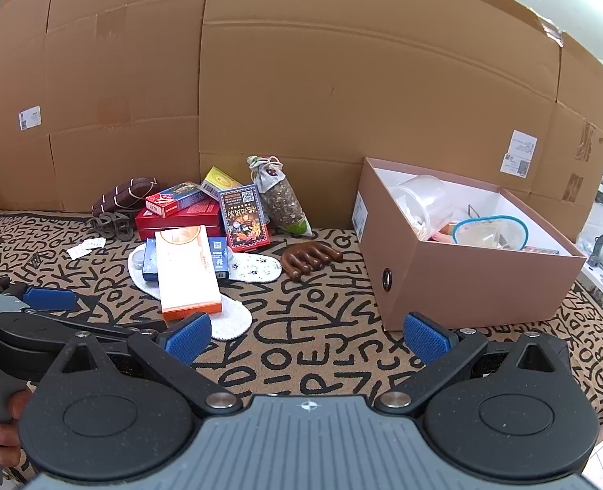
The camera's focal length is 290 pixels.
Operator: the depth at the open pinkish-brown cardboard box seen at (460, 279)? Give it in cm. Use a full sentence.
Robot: Looking through the camera, the open pinkish-brown cardboard box seen at (460, 279) is about 27.2 cm away.
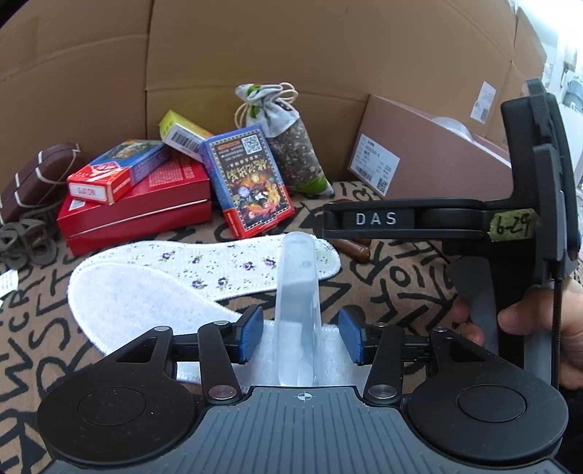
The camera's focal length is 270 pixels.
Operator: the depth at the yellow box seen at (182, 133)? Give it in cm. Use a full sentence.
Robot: Looking through the camera, the yellow box seen at (182, 133) is about 20.2 cm away.
